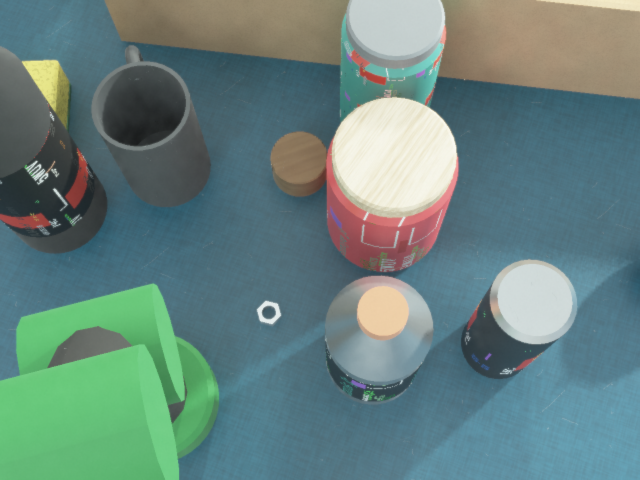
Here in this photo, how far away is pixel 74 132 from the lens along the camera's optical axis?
2.359ft

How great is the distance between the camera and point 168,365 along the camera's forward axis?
468mm

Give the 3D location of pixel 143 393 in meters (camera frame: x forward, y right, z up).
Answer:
(0.368, -0.074, -0.064)

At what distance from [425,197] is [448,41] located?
0.585ft

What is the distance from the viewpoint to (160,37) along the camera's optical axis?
732 millimetres

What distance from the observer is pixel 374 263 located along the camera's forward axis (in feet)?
2.146

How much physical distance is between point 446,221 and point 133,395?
0.380 m

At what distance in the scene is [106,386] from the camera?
0.367m

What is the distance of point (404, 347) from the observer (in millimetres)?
539

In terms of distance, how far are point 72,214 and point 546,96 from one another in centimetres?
38.9

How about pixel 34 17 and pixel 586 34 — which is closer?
pixel 586 34

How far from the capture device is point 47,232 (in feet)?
2.102

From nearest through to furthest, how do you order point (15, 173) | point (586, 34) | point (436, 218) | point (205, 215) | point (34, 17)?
point (15, 173) → point (436, 218) → point (586, 34) → point (205, 215) → point (34, 17)

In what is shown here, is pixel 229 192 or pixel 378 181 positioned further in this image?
pixel 229 192

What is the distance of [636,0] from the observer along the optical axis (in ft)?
2.457

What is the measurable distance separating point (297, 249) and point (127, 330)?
0.791 ft

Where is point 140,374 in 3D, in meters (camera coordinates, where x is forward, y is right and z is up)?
(0.373, -0.076, -0.057)

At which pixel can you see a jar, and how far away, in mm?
(389, 183), 561 mm
